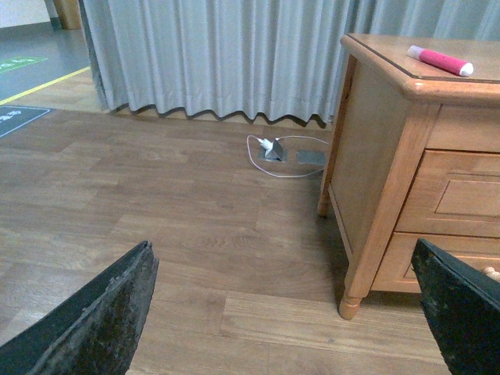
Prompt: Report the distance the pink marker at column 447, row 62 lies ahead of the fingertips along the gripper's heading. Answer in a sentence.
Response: The remaining forward travel before the fingers are even with the pink marker at column 447, row 62 is 35.1 cm.

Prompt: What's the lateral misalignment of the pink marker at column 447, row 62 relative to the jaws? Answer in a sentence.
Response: Seen from the wrist camera, the pink marker at column 447, row 62 is offset from the fingertips by 24.8 cm right.

